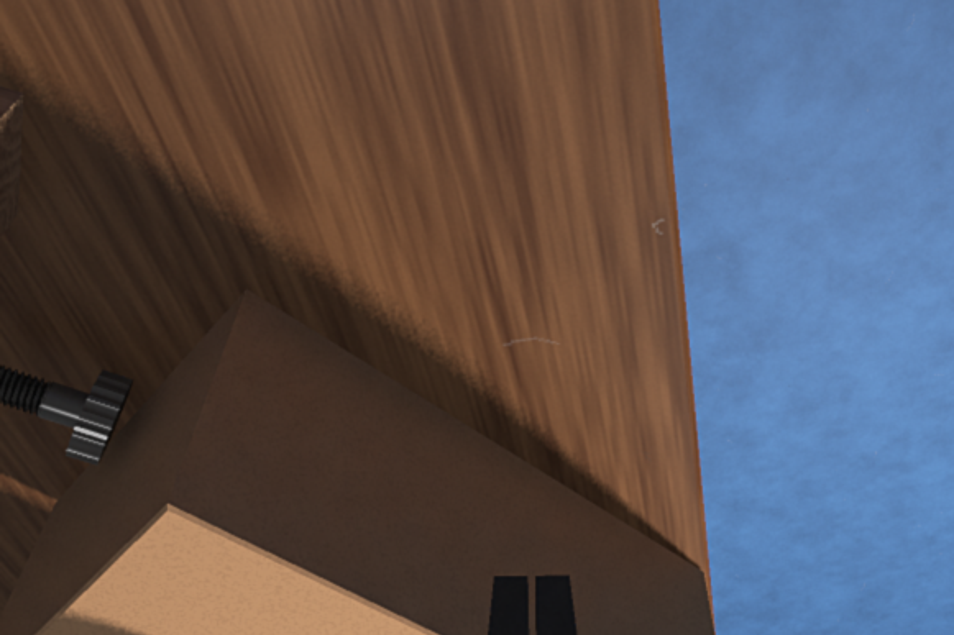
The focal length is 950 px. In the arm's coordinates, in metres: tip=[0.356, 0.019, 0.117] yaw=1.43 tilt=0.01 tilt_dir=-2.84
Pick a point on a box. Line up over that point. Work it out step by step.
Box: pixel (327, 570)
Where the gripper would land: (527, 192)
Gap right in the image: about -0.043 m
Gap up in the image: about -0.052 m
Image right, in the arm's axes = (cos(yaw), sin(yaw)) = (cos(1.43), sin(1.43)) = (0.140, 0.990)
Image up, in the arm's axes = (-sin(yaw), cos(yaw)) = (-0.990, 0.140)
Move = gap right * image right + gap up * image up = -0.043 * (0.140, 0.990) + (-0.052) * (-0.990, 0.140) = (0.045, -0.050) m
Target = tip + move = (0.356, 0.019) + (0.045, -0.050) = (0.401, -0.031) m
Distance to move = sqrt(0.045^2 + (-0.050)^2) = 0.067 m
Lined up to begin with (within 0.02 m)? 0.067 >= 0.02, so no
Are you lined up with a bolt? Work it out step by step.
Bolt: pixel (71, 407)
Where the gripper would land: (527, 192)
Gap right in the image: about -0.117 m
Gap up in the image: about -0.053 m
Image right, in the arm's axes = (cos(yaw), sin(yaw)) = (cos(1.43), sin(1.43)) = (0.140, 0.990)
Image up, in the arm's axes = (-sin(yaw), cos(yaw)) = (-0.990, 0.140)
Move = gap right * image right + gap up * image up = -0.117 * (0.140, 0.990) + (-0.053) * (-0.990, 0.140) = (0.036, -0.123) m
Target = tip + move = (0.356, 0.019) + (0.036, -0.123) = (0.392, -0.104) m
Distance to move = sqrt(0.036^2 + (-0.123)^2) = 0.128 m
Lined up (within 0.02 m)? 0.128 >= 0.02, so no
